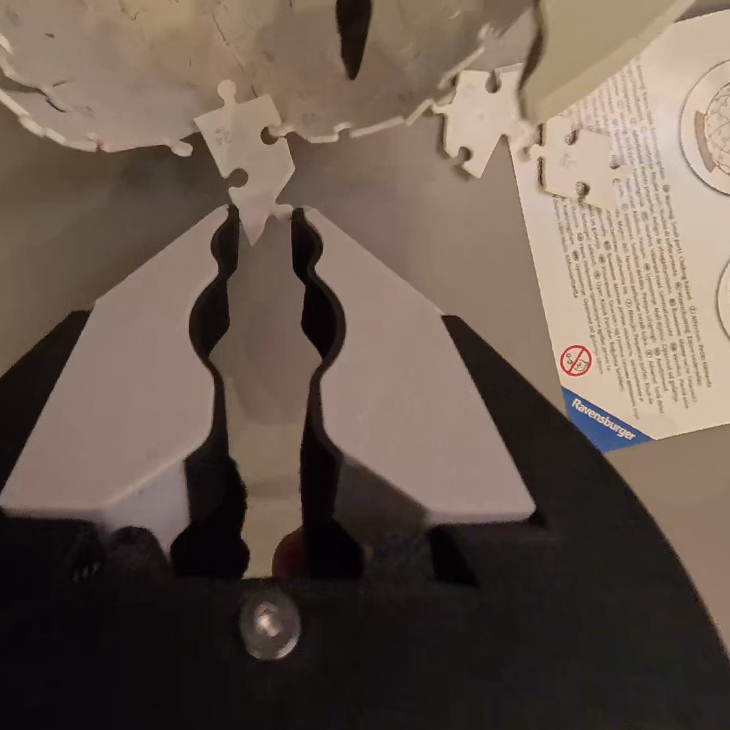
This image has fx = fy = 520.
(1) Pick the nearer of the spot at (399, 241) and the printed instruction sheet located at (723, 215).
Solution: It looks like the spot at (399, 241) is nearer.
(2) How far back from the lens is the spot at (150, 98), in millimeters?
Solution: 132 mm.
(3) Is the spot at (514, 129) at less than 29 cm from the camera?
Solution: Yep
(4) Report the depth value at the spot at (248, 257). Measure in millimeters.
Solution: About 173 mm.
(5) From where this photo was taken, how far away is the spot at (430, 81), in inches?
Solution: The spot at (430, 81) sits about 5.2 in away.
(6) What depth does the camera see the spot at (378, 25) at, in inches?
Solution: 5.3 in, roughly.
